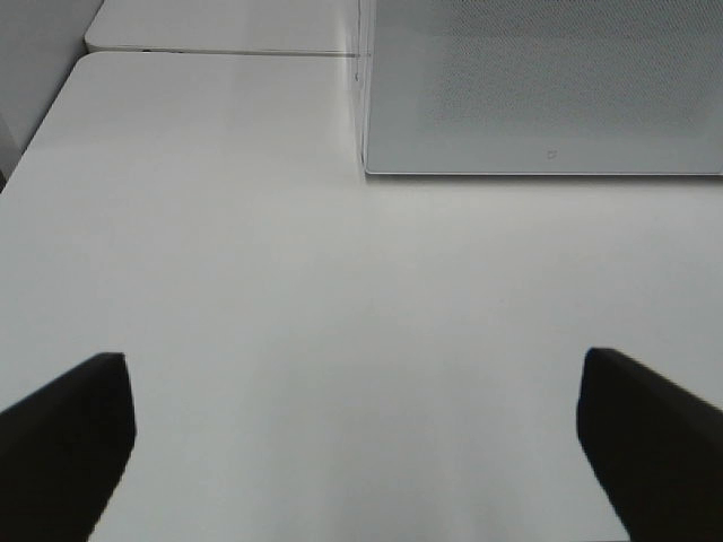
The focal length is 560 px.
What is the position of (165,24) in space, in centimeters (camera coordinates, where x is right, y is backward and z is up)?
(-24.2, -70.1, 27.7)

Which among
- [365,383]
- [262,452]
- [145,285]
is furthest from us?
[145,285]

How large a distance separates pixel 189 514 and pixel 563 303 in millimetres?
295

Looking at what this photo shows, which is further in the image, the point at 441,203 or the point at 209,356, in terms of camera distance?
the point at 441,203

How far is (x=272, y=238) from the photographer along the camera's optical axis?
1.532 feet

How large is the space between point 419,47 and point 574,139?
0.16 m

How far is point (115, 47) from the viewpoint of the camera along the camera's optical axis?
66.3cm

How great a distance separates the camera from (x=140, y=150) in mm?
540

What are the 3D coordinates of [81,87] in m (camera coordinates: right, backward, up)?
(-0.299, -0.607, 0.172)

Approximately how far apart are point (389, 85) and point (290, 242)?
0.15 meters

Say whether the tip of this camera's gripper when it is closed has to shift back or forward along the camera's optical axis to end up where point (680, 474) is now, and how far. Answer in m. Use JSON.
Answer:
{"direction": "back", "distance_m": 0.032}

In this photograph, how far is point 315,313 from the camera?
41.8 cm

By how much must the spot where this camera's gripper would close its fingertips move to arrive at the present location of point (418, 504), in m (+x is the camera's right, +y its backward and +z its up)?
(0.035, -0.208, -0.119)

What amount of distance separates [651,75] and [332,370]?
1.075 ft

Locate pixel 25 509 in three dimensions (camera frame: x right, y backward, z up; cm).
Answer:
(-5.0, -8.4, -3.9)

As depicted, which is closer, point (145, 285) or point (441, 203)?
point (145, 285)

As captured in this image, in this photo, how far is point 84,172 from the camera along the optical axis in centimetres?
51.7

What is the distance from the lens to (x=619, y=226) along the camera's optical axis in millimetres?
483

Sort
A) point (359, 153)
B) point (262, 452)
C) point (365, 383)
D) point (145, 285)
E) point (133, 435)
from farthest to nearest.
point (359, 153), point (145, 285), point (365, 383), point (262, 452), point (133, 435)

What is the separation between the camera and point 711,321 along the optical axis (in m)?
0.42

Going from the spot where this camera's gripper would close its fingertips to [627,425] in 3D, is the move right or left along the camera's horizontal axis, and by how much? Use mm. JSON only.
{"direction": "right", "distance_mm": 49}

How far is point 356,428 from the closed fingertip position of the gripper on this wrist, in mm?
253

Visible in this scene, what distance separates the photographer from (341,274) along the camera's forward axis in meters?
0.44

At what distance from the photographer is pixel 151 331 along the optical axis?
0.40m

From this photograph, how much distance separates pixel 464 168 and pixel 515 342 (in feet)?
0.56

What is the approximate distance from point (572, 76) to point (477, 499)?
1.018 ft
